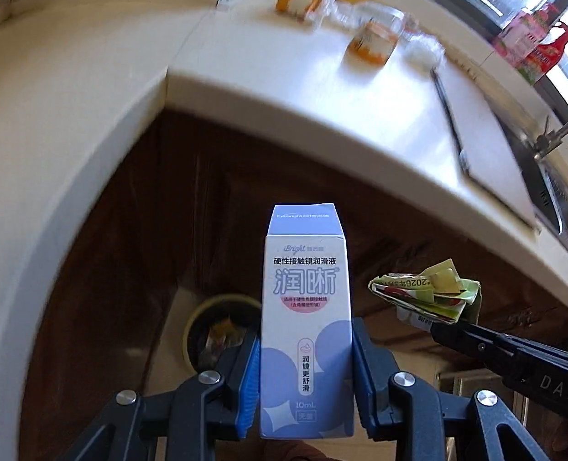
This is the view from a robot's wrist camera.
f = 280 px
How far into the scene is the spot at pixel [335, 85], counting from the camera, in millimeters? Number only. 244
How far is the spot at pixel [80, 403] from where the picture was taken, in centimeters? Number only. 21.7
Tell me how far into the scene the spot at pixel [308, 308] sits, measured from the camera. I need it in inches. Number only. 4.1
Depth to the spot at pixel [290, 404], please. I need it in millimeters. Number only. 85
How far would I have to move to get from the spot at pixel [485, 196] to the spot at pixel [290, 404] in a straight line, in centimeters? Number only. 29.0
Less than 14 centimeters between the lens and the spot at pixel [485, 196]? no
